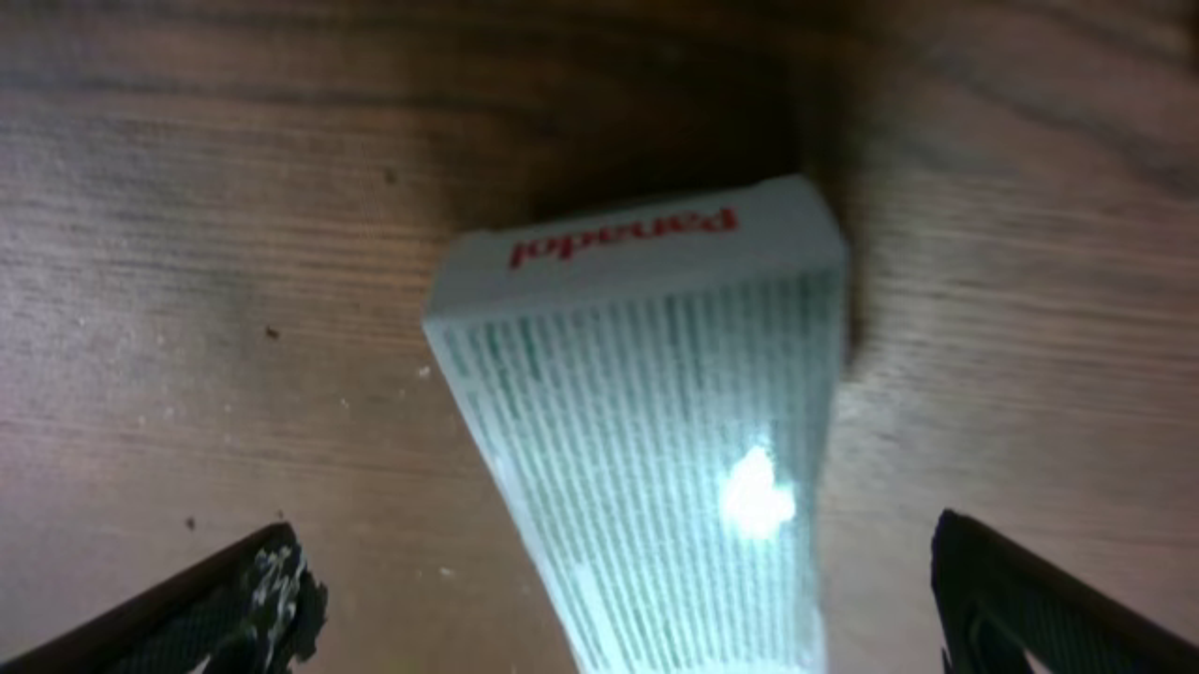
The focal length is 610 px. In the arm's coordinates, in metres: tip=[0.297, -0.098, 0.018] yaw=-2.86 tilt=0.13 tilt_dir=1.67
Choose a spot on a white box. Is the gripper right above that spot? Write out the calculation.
White box: at (634, 326)
Spot straight below the gripper: (592, 557)
Offset right in the picture ≈ 0.005 m
Offset up in the picture ≈ 0.043 m
Picture right, in the arm's axes = (cos(yaw), sin(yaw)) = (cos(-2.86), sin(-2.86)) = (-0.961, -0.278)
Picture up, in the arm's axes = (-sin(yaw), cos(yaw)) = (0.278, -0.961)
Move = offset right · picture right + offset up · picture up = 0.005 · (-0.961, -0.278) + 0.043 · (0.278, -0.961) = (0.007, -0.043) m
New position = tip + move = (0.297, -0.098) + (0.007, -0.043) = (0.304, -0.141) m
Distance to move = √(0.007² + (-0.043)²) = 0.044 m
Lined up (within 0.02 m)? 0.044 ≥ 0.02, so no
